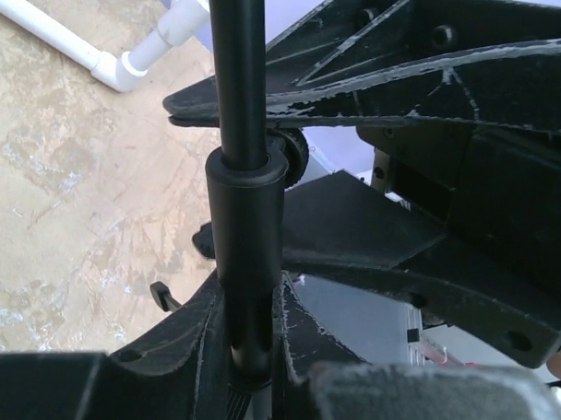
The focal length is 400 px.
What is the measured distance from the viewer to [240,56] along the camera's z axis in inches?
2.91

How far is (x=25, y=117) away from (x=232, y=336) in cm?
39.1

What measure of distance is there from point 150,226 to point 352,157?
0.519 meters

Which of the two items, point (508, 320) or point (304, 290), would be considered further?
point (304, 290)

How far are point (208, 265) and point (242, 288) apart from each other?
420mm

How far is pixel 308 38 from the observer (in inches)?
5.04

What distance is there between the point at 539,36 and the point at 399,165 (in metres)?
0.078

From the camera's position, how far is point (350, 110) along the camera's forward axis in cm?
10.2

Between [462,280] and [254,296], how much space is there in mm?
67

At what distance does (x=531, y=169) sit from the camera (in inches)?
4.48

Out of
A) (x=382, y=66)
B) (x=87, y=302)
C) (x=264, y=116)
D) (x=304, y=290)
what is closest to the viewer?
(x=264, y=116)

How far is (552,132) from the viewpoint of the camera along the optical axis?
90 mm

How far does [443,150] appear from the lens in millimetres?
136

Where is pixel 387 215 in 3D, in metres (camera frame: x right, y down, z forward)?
(0.040, 0.002, 0.149)

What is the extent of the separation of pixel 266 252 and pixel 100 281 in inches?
13.83

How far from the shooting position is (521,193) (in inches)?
4.66

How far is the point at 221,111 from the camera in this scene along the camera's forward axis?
0.082 meters

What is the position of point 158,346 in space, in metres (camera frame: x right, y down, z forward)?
(-0.024, 0.026, 0.076)

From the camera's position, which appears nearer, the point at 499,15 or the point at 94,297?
the point at 499,15

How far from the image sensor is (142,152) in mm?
495

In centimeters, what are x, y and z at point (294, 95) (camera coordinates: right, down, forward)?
(0.4, -3.0, 10.3)

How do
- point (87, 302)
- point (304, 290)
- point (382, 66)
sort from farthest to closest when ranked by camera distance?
point (304, 290), point (87, 302), point (382, 66)
